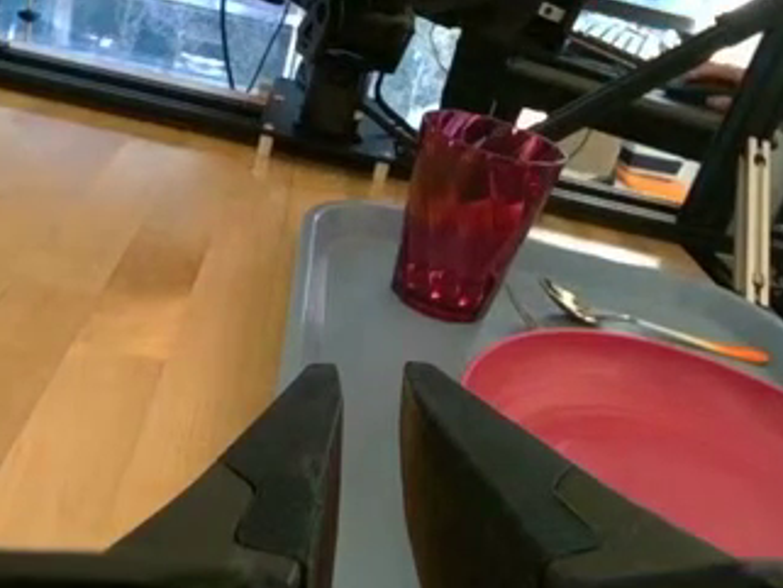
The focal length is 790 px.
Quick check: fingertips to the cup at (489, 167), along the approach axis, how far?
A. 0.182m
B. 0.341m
B
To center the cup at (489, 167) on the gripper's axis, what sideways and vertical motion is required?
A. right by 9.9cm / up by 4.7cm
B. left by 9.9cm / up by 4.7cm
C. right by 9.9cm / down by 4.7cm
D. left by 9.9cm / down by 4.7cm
C
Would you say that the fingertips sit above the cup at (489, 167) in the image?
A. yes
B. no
B
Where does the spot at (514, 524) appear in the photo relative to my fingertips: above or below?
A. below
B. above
A
